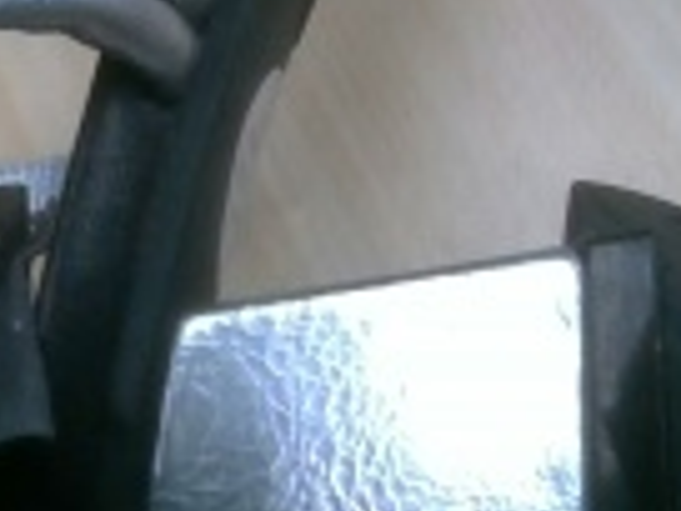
For this image, determine the depth of pixel [603, 12]. (Unit: cm) Round it. Just the number.
16
How far is pixel [77, 328] located from pixel [177, 122] in cm? Round it. Just the number.
2
From this vantage point, how far off is pixel [282, 328] in cm? Round it. Just the number.
8
Pixel [588, 67] is how far from the camera in cm? Round it. Just the number.
16
How far away does pixel [77, 328] sit from the point where this was shot in cm? Round it. Just the number.
8
What distance separates pixel [588, 67] from pixel [603, 12] in cm? Round it. Just the number.
1
What's the distance from my viewpoint to pixel [177, 122] in cm? Round it. Just the number.
8
